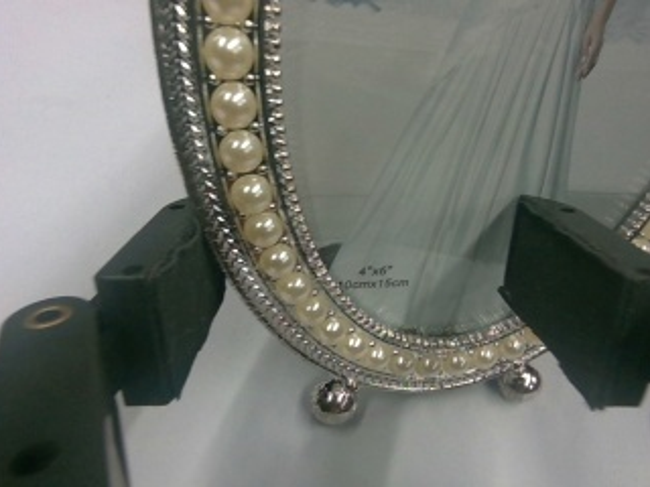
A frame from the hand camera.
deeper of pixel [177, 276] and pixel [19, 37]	pixel [19, 37]
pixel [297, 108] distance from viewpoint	7.7 cm
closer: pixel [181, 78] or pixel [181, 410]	pixel [181, 78]
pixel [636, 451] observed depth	12.8 cm
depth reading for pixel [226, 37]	6.7 cm
